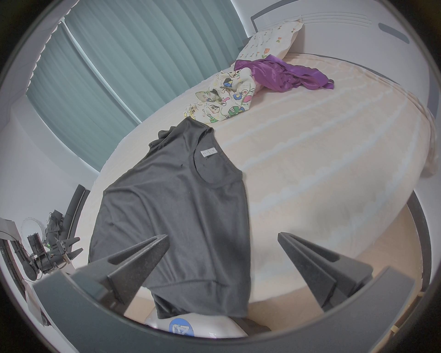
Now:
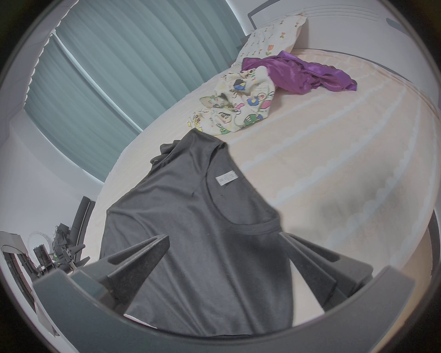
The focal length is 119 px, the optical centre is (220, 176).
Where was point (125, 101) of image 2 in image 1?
[126, 92]
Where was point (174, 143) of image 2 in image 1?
[170, 129]
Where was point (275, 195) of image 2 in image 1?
[242, 162]
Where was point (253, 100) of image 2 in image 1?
[238, 95]
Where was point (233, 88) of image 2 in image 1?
[223, 85]
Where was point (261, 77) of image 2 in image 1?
[244, 77]
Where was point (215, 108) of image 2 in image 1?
[208, 102]
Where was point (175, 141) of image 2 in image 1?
[171, 127]
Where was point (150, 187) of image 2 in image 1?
[146, 165]
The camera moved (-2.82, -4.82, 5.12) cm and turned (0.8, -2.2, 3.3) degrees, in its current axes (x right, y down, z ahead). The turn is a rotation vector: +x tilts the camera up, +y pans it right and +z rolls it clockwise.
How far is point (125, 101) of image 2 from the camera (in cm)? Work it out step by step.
Same point in image 1: (126, 92)
Lens distortion: too large to triangulate
Depth ≈ 108.3 cm
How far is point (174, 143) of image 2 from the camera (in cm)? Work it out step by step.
Same point in image 1: (170, 129)
Lens distortion: small
Corrected for the turn = (170, 129) rotated by (-0.8, 2.2, -3.3) degrees = (173, 134)
Disparity in y = 134 - 143 = -9 px, too small to triangulate
Depth ≈ 34.4 cm
